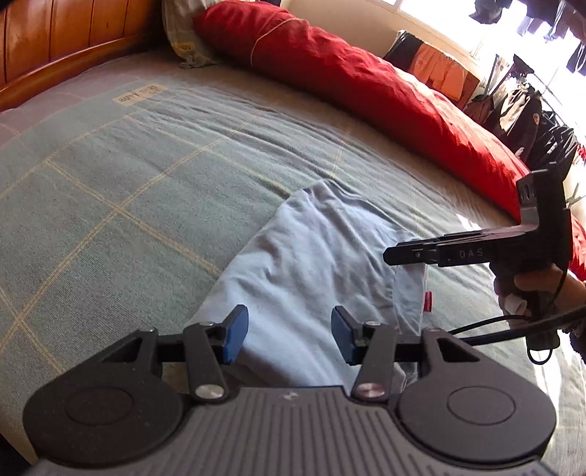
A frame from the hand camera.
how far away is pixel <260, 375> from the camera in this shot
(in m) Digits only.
0.152
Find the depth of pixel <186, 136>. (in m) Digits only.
0.342
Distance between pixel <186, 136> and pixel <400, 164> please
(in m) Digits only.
0.435
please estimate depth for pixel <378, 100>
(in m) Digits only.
0.579
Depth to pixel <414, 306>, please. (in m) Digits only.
0.250
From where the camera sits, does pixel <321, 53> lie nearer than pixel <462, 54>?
Yes.
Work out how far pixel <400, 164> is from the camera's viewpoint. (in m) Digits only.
0.543
